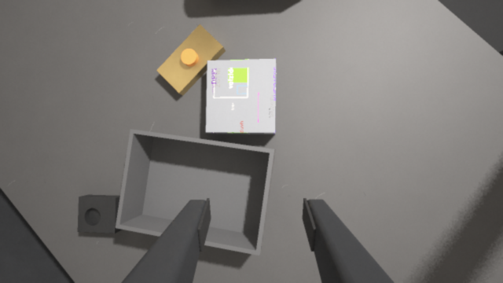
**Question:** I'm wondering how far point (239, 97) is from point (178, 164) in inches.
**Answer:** roughly 6 inches

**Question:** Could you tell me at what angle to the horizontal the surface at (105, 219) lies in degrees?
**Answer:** roughly 0 deg

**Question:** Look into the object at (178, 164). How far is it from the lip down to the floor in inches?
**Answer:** roughly 2 inches

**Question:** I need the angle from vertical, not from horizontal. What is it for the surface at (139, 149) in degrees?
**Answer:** roughly 0 deg

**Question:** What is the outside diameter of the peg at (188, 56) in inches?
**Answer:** roughly 1 inch

